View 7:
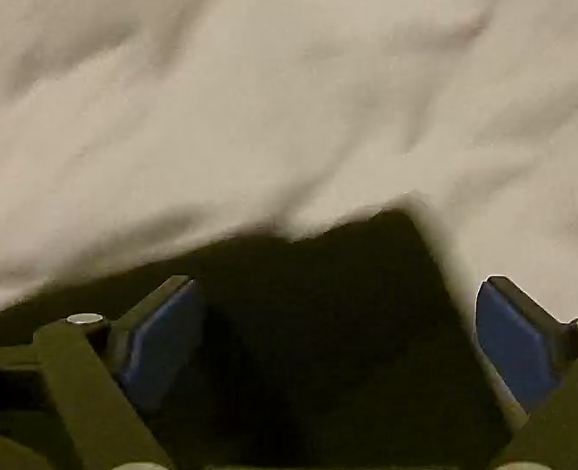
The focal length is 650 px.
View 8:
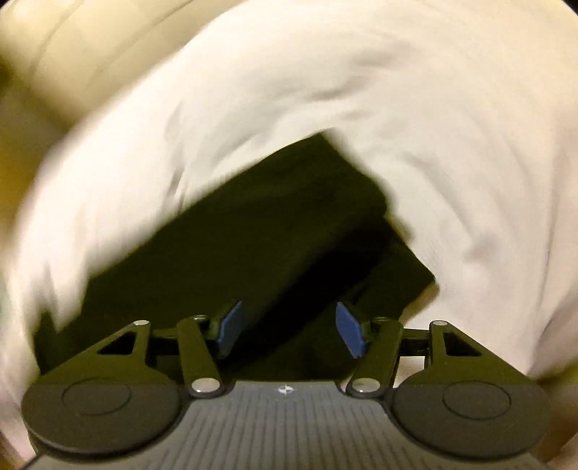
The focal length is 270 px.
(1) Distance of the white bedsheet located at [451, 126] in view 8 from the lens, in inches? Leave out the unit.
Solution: 8.4
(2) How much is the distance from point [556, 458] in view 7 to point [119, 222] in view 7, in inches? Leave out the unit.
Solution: 8.8
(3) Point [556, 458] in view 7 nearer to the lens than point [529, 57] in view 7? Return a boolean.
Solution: true
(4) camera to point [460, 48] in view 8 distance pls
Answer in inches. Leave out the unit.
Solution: 8.5
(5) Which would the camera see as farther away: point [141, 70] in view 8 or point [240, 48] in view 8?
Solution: point [141, 70] in view 8
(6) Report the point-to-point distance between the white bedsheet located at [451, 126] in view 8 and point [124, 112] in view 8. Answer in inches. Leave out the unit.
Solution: 40.0
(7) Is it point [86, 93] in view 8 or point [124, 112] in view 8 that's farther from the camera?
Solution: point [86, 93] in view 8
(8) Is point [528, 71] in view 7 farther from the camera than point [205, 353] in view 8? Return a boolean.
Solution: true
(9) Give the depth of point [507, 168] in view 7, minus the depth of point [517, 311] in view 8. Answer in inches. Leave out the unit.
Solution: 3.2
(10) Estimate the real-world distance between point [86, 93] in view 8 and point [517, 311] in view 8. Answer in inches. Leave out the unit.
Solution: 98.5
